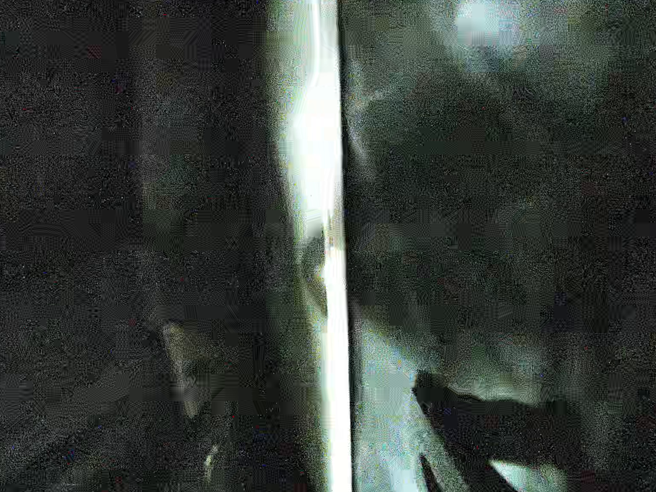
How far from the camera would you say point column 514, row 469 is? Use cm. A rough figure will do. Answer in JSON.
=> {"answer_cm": 8}
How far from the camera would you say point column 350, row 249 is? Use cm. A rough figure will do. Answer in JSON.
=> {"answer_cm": 10}
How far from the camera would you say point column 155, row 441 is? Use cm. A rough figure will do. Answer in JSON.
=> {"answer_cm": 11}
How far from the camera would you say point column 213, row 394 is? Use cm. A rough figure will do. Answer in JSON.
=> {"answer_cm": 11}
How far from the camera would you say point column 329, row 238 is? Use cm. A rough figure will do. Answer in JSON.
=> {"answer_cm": 10}
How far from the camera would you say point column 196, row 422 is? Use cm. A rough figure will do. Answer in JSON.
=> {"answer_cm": 8}
